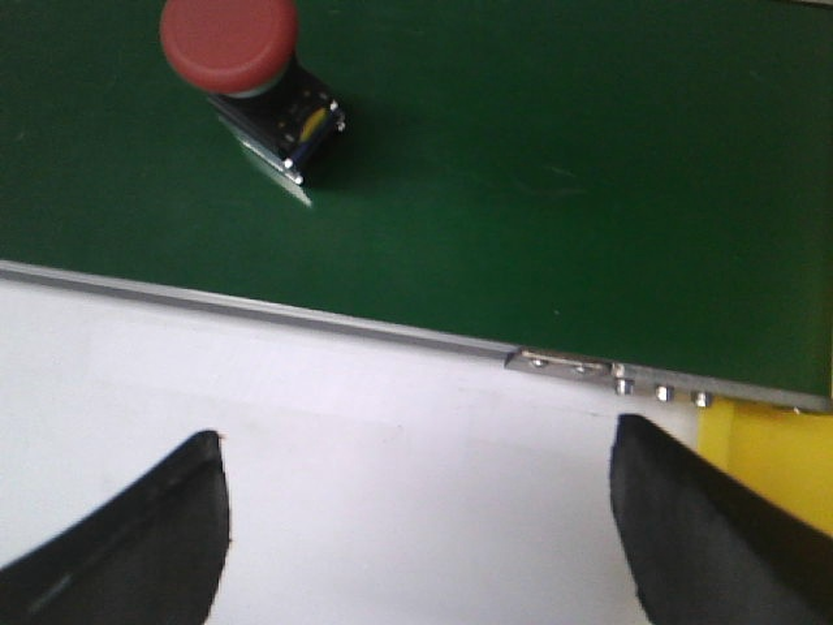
Input: Measure the gap from the fingertips to the red button at (227, 46). In inches, please.
Output: 4.7 inches
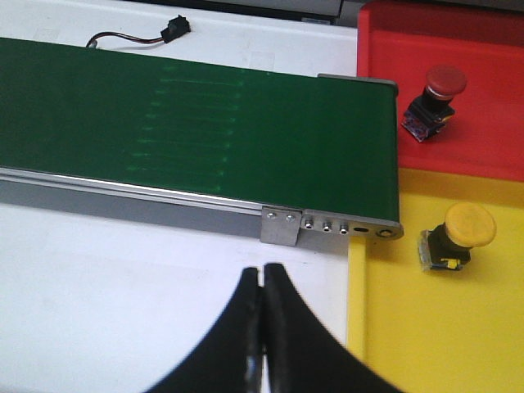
Input: Measure the gap from the fingertips to the yellow tray at (434, 331). In inches, please.
Output: 10.9 inches
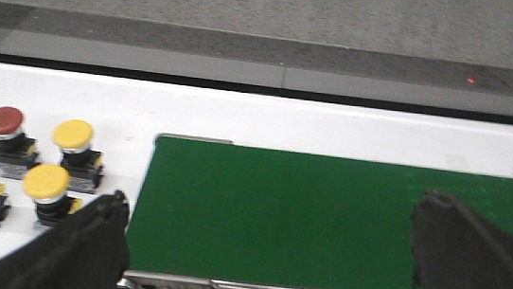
Input: Measure the gap from the fingertips to the red button at (1, 121). In inches, please.
Output: 17.1 inches
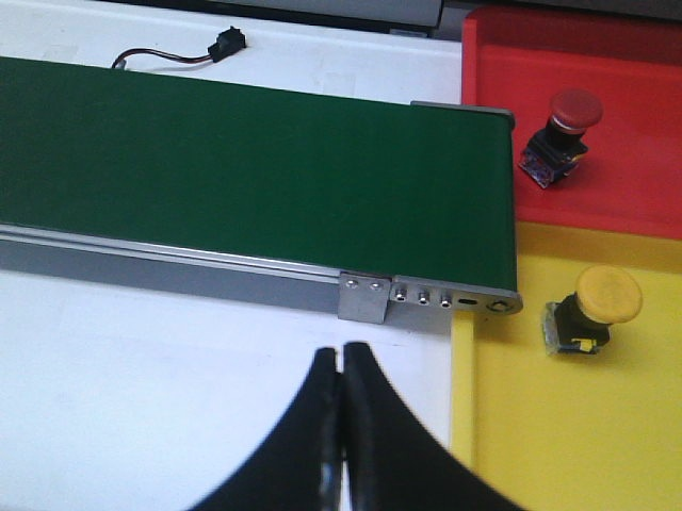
Input: Measure the gap from the fingertips to the yellow tray at (565, 431). In inches, please.
Output: 10.9 inches
